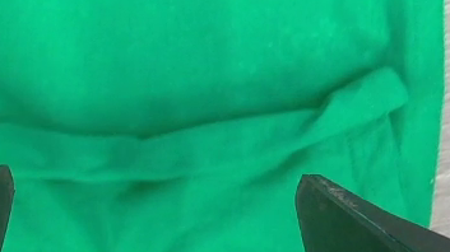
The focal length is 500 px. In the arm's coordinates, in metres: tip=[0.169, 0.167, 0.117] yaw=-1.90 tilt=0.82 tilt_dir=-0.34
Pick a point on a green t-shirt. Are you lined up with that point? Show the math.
Green t-shirt: pixel (172, 19)
Going straight down, the gripper lands at: (153, 154)
Gap right in the image ≈ 0.009 m
Gap up in the image ≈ 0.066 m
Image right, in the arm's axes = (cos(yaw), sin(yaw)) = (cos(-1.90), sin(-1.90)) = (-0.323, -0.946)
Image up, in the arm's axes = (-sin(yaw), cos(yaw)) = (0.946, -0.323)
Move = gap right · image right + gap up · image up = 0.009 · (-0.323, -0.946) + 0.066 · (0.946, -0.323) = (0.060, -0.030) m
Goal = tip + move = (0.169, 0.167) + (0.060, -0.030) = (0.229, 0.137) m
Distance to move = √(0.060² + (-0.030)²) = 0.067 m
Lined up (within 0.02 m)? 0.067 ≥ 0.02, so no
